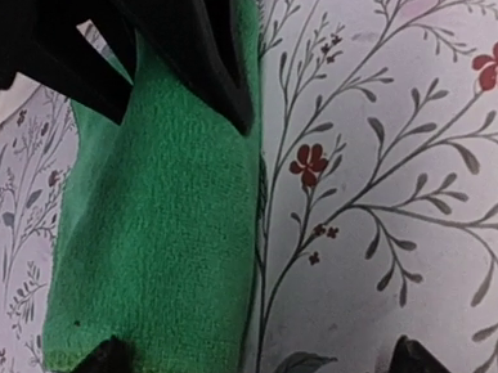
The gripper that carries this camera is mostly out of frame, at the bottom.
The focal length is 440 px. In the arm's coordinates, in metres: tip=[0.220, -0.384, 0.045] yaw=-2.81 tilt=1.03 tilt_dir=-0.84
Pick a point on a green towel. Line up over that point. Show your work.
Green towel: pixel (153, 254)
Going straight down, the gripper lands at: (330, 357)
Offset right in the picture ≈ -0.023 m
Offset up in the picture ≈ 0.027 m
Picture right, in the arm's axes = (cos(yaw), sin(yaw)) = (cos(-2.81), sin(-2.81)) = (-0.946, -0.326)
Picture up, in the arm's axes = (-sin(yaw), cos(yaw)) = (0.326, -0.946)
Move = offset right · picture right + offset up · picture up = -0.023 · (-0.946, -0.326) + 0.027 · (0.326, -0.946) = (0.031, -0.018) m
Target = tip + move = (0.220, -0.384) + (0.031, -0.018) = (0.251, -0.402) m
Distance to move = √(0.031² + (-0.018)²) = 0.036 m
Lined up to begin with (within 0.02 m)? 0.036 ≥ 0.02, so no
